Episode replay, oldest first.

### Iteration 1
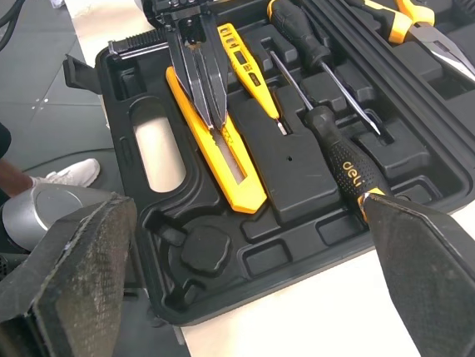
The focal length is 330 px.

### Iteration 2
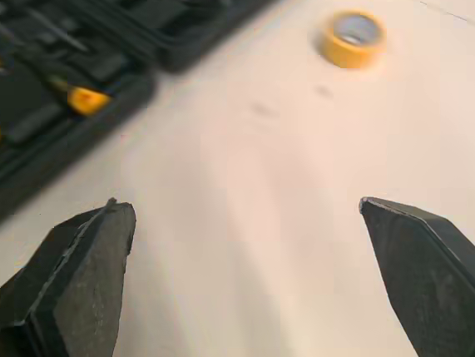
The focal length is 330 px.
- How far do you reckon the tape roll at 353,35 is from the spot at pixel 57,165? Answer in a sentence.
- From the tape roll at 353,35 to the spot at pixel 57,165 it is 0.248 meters.
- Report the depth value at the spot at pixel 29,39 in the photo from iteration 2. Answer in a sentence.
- The depth at the spot at pixel 29,39 in the photo from iteration 2 is 0.241 meters.
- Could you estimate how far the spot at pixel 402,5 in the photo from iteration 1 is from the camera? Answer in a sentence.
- The spot at pixel 402,5 in the photo from iteration 1 appears at a camera distance of 0.263 meters.
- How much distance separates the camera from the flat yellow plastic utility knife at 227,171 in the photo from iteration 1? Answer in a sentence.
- The depth of the flat yellow plastic utility knife at 227,171 in the photo from iteration 1 is 0.205 meters.
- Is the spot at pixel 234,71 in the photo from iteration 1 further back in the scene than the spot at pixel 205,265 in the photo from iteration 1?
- Yes
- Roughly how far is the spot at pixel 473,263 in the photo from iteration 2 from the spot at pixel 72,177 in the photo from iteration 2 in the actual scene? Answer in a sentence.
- The distance separating the spot at pixel 473,263 in the photo from iteration 2 and the spot at pixel 72,177 in the photo from iteration 2 is roughly 0.225 meters.
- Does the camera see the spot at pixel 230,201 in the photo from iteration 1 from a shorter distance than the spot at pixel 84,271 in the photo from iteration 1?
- No
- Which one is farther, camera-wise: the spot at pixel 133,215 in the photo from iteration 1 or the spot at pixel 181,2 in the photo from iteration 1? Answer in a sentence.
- Out of the spot at pixel 133,215 in the photo from iteration 1 and the spot at pixel 181,2 in the photo from iteration 1, the one further from the camera is the spot at pixel 181,2 in the photo from iteration 1.
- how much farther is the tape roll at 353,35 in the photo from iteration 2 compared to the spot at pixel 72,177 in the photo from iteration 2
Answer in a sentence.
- The tape roll at 353,35 in the photo from iteration 2 is farther from the camera than the spot at pixel 72,177 in the photo from iteration 2 by 0.051 meters.
